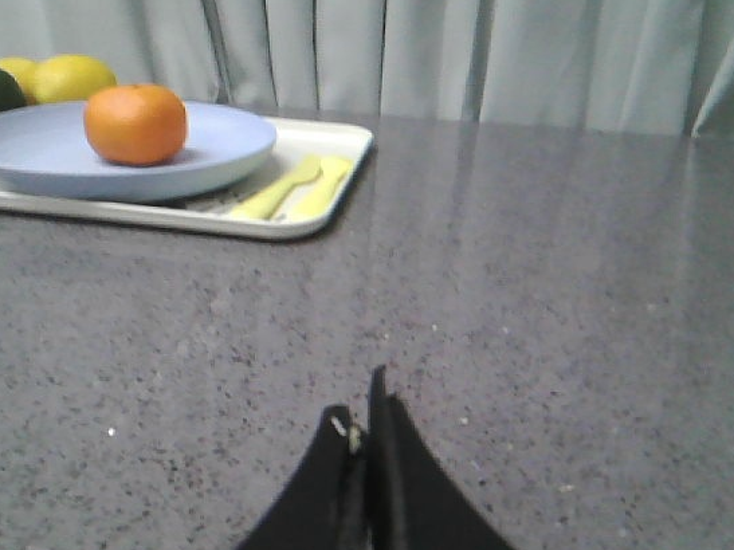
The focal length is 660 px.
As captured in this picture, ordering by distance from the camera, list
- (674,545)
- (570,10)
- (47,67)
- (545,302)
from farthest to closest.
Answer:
1. (570,10)
2. (47,67)
3. (545,302)
4. (674,545)

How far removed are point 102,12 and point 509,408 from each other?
0.689m

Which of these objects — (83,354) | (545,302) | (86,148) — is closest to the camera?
(83,354)

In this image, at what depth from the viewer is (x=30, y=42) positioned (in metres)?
0.772

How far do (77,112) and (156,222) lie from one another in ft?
0.734

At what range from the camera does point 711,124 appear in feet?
2.353

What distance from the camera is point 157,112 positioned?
0.476m

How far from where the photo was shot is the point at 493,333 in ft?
1.058

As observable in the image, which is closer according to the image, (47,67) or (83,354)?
(83,354)

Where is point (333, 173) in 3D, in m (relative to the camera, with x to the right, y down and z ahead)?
(-0.026, -0.079, 0.511)

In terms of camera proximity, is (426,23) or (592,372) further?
(426,23)

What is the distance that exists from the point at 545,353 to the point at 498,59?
48.4cm

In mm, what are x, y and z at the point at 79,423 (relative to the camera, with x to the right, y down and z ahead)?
(-107, 55, 246)

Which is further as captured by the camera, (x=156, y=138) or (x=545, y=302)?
(x=156, y=138)

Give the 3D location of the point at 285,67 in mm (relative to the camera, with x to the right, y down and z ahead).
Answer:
(-92, -234, 744)

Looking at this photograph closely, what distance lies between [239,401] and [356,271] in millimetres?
133

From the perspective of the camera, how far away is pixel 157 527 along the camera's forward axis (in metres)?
0.204

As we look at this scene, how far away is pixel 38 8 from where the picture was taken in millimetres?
752

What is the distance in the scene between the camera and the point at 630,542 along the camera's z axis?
8.30 inches

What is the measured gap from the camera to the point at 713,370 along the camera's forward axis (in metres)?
0.303

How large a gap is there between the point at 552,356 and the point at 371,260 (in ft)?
0.413

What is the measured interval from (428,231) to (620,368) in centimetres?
17.1

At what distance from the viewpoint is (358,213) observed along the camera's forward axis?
1.508 feet
